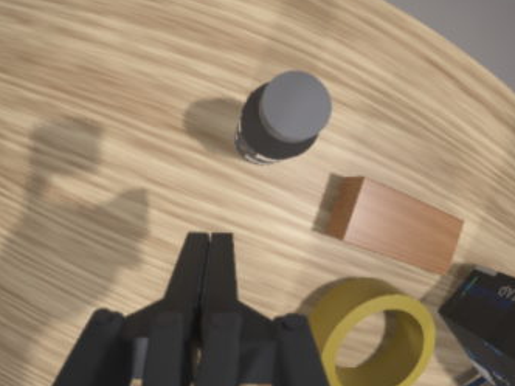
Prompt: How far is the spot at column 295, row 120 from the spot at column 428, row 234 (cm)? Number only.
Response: 16.0

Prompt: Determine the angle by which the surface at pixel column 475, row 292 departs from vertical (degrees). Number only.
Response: 0

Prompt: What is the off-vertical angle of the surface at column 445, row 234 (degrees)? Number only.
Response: 90

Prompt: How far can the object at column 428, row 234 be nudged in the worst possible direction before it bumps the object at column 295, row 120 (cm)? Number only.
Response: 5.0

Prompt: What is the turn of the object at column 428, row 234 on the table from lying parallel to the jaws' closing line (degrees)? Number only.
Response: 19

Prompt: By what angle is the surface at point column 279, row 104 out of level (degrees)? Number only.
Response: 0

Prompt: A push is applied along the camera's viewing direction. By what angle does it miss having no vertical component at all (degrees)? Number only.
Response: 83

